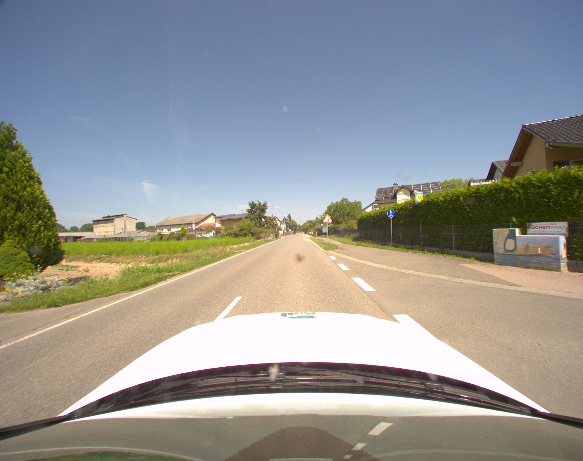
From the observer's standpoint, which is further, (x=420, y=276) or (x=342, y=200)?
(x=342, y=200)

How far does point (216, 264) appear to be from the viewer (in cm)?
1103

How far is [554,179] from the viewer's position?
7.35 meters

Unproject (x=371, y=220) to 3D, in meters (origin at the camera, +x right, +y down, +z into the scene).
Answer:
(7.78, -0.83, 22.38)

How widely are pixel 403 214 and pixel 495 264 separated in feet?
23.8

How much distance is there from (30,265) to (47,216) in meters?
2.64

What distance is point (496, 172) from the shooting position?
1171 inches

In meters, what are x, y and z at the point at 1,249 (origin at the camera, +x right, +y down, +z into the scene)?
(-9.26, 0.62, 6.88)

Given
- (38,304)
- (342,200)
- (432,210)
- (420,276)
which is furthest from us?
(342,200)

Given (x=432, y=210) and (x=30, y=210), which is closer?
(x=30, y=210)

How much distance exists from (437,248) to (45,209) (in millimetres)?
17838

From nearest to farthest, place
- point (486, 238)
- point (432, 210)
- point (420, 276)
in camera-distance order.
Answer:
point (420, 276) < point (486, 238) < point (432, 210)

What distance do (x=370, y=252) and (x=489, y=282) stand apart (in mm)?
7968

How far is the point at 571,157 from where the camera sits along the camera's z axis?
13.8 metres

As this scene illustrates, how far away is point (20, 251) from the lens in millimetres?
6445

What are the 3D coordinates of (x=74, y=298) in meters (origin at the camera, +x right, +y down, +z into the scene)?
(-5.54, 1.72, 5.47)

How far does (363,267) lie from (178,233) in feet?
241

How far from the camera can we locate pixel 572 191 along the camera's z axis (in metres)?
6.94

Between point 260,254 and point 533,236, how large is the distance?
13.3m

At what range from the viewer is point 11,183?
24.5 ft

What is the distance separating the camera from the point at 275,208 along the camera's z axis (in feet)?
177

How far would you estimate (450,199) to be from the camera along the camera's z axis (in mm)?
11037

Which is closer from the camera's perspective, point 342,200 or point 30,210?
point 30,210
